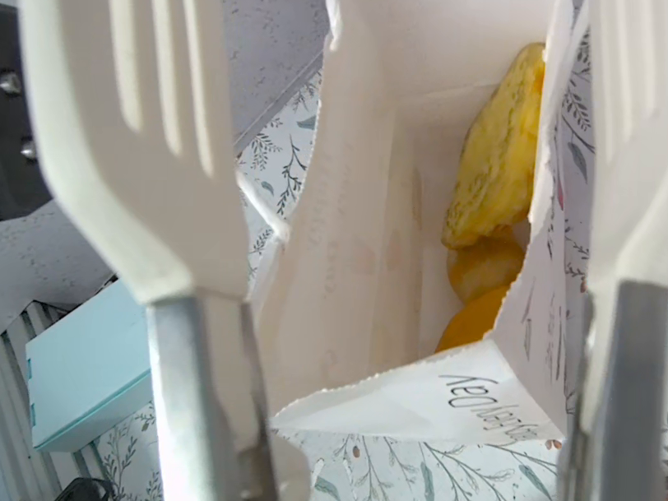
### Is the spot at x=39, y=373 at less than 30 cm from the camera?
No

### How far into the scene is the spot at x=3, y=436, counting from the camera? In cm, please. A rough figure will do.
63 cm

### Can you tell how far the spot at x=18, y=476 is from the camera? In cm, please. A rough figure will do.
60 cm

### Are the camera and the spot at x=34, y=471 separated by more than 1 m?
No

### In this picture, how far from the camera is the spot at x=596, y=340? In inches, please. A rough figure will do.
2 in

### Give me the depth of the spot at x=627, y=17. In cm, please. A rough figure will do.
6 cm

